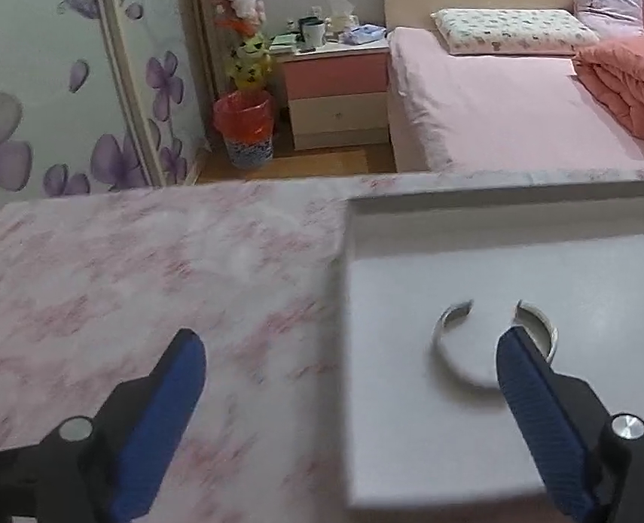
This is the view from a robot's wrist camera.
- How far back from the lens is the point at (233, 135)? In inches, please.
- 74.9 inches or so.
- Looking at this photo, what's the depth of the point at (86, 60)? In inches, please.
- 44.9 inches or so.
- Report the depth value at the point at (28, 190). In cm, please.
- The camera is 92.4 centimeters from the point at (28, 190).
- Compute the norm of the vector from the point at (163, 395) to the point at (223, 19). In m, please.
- My estimate is 2.096 meters.
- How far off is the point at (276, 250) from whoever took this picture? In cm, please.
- 33.0 centimeters.
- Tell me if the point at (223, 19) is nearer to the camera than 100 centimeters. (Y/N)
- N
